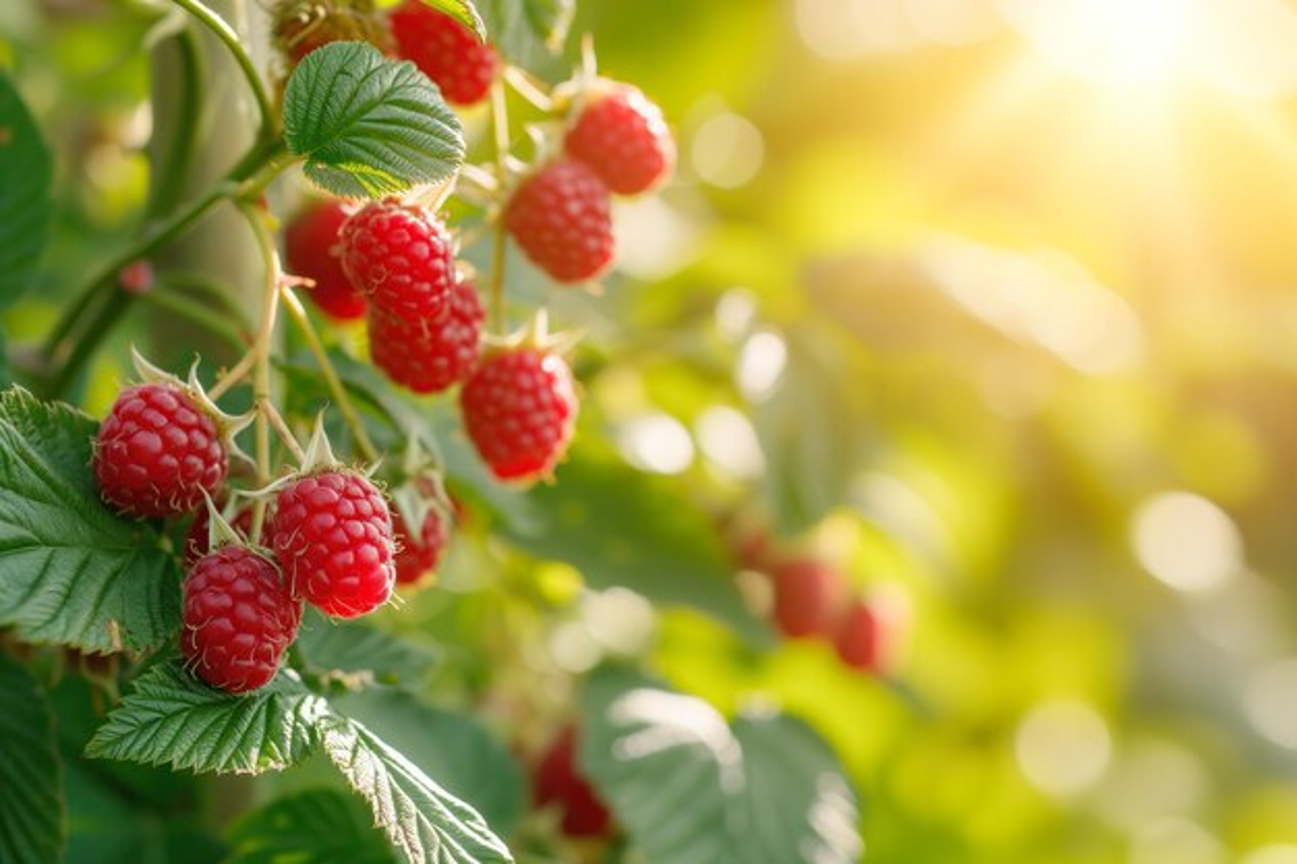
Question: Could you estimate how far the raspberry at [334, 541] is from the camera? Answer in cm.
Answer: Roughly 33.8cm from the viewpoint.

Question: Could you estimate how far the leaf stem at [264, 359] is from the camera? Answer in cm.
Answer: Roughly 36.1cm from the viewpoint.

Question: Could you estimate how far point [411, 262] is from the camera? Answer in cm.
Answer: Roughly 36.2cm from the viewpoint.

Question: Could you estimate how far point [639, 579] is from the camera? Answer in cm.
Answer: Roughly 53.7cm from the viewpoint.

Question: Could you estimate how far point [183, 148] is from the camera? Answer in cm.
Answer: Roughly 42.1cm from the viewpoint.

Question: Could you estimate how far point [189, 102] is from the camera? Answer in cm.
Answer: Roughly 41.9cm from the viewpoint.

